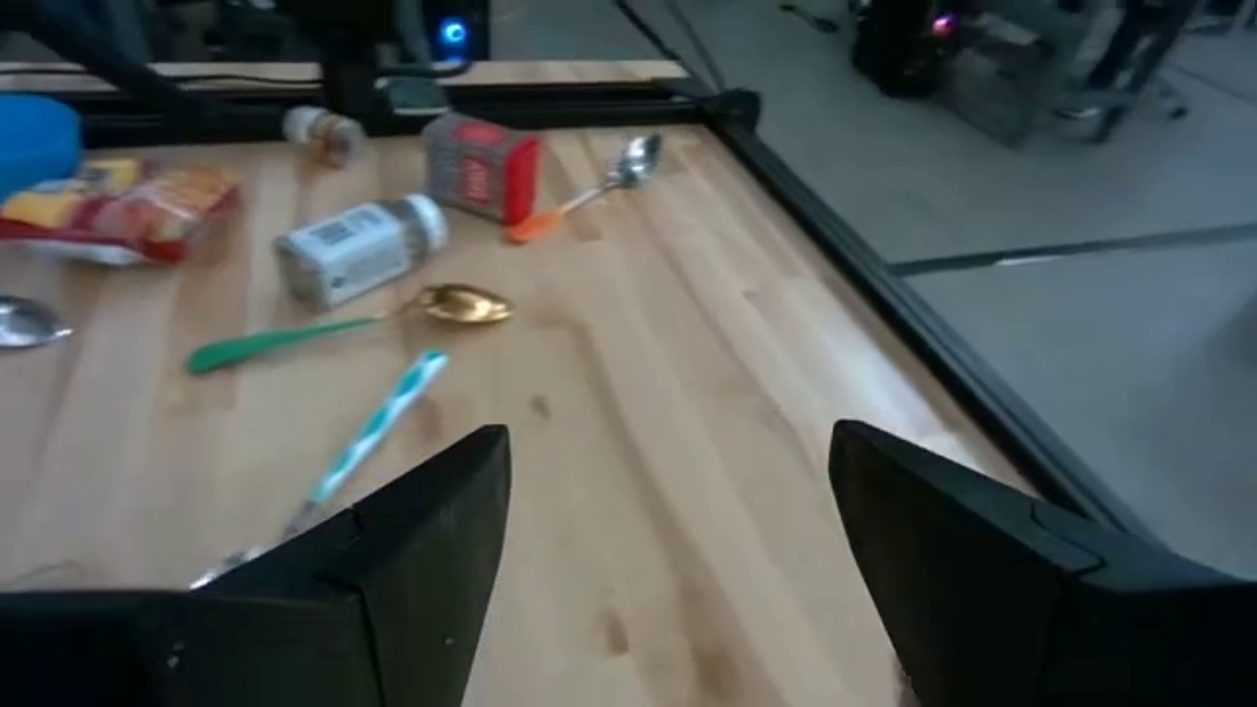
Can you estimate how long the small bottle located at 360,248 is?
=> Approximately 115 millimetres.
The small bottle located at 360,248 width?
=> Approximately 54 millimetres.
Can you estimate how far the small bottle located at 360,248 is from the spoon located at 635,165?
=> Approximately 269 millimetres.
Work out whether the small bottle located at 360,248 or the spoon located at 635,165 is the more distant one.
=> The spoon.
